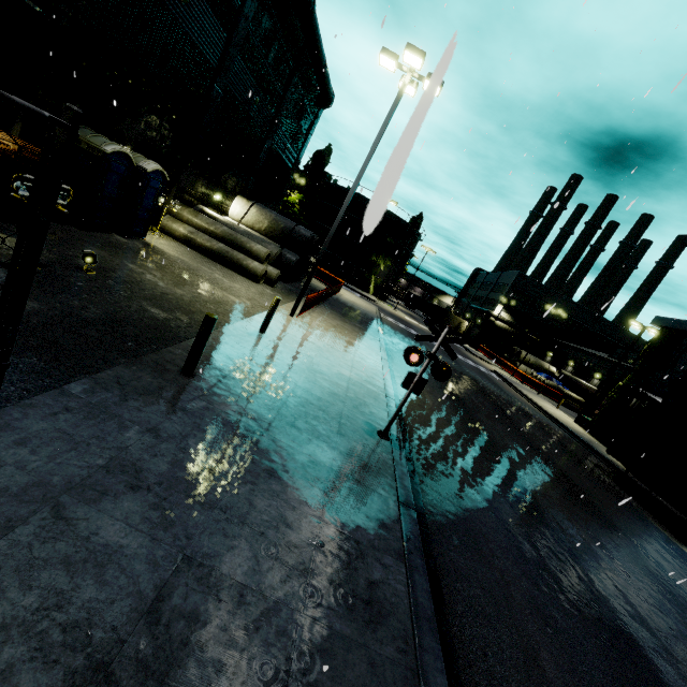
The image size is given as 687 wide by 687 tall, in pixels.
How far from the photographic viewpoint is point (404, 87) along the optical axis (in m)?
12.1

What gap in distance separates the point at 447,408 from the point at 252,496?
11.2m

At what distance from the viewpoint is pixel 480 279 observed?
77.1 m

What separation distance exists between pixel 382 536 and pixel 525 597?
2.88m

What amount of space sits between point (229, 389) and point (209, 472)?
2.28m

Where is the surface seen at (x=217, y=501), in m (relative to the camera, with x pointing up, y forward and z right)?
(-1.82, 3.96, -1.45)

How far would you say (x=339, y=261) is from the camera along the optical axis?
51656 millimetres

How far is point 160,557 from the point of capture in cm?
310

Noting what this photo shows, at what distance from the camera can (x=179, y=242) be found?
17.7 meters

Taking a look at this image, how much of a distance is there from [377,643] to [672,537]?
16315 mm

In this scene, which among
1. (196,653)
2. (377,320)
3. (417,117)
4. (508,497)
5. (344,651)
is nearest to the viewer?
(417,117)

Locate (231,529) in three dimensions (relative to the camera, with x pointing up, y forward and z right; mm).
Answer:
(-2015, 3717, -1214)

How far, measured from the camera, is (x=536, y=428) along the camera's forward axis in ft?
65.4

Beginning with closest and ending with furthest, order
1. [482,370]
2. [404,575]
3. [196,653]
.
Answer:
[196,653], [404,575], [482,370]

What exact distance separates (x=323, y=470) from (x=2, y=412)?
4015 mm

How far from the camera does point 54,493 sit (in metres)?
3.16

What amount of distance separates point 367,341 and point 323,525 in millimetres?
13185

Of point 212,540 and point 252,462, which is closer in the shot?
point 212,540

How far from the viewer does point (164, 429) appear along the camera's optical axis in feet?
15.1

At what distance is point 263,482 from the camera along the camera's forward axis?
4.61 m

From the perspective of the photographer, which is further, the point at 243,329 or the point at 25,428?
the point at 243,329

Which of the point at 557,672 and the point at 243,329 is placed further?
the point at 243,329

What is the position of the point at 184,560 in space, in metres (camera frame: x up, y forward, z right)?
(-2.01, 3.18, -1.47)
